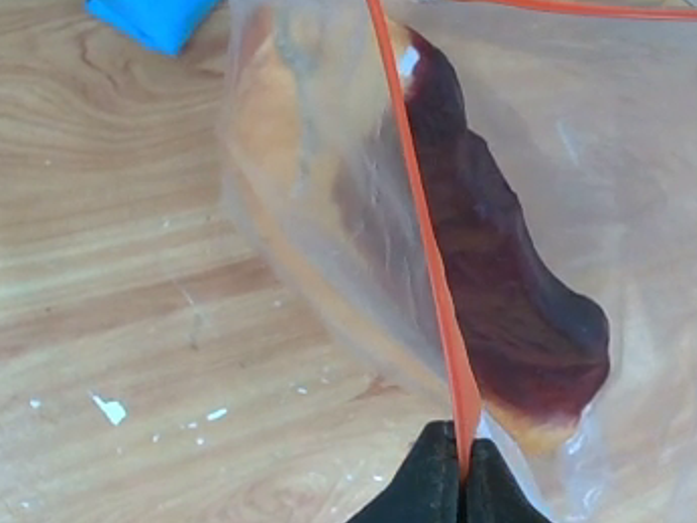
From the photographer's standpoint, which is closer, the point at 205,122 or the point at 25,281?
the point at 25,281

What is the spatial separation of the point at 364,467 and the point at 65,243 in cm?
15.9

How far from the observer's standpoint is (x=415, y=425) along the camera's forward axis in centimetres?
37.1

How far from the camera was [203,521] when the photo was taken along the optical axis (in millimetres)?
341

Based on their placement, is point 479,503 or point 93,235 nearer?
point 479,503

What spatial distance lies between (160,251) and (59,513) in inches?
4.50

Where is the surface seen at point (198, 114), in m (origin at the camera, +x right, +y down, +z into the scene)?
(-0.062, -0.062, 0.359)

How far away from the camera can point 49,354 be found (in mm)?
333

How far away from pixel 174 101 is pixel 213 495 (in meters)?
0.17

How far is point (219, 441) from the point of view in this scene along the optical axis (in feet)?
1.14

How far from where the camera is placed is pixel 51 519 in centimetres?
32.6

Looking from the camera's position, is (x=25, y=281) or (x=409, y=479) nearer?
(x=409, y=479)

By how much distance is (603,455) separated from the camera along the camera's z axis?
15.55 inches

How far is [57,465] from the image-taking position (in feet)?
1.08

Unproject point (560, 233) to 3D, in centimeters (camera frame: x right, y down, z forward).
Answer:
(11.0, -1.5, 40.2)

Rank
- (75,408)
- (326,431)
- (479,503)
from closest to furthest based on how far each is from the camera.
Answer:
(479,503), (75,408), (326,431)

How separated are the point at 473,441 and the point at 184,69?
26.8cm

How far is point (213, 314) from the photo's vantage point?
1.153 feet

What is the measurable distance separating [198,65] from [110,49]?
1.38 inches

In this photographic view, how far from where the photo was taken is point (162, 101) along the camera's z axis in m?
0.36

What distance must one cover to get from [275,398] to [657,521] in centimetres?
22.0

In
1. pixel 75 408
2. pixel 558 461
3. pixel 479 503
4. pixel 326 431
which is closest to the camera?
pixel 479 503

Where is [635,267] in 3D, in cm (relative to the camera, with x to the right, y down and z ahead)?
(15.4, 0.3, 41.1)
